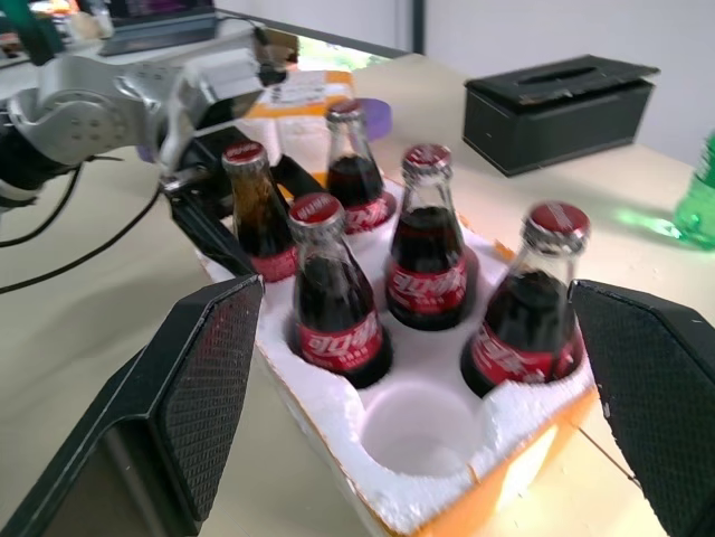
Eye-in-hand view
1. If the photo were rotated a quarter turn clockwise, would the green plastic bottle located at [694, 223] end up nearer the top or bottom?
bottom
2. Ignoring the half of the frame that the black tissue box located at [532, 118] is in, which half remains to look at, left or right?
left
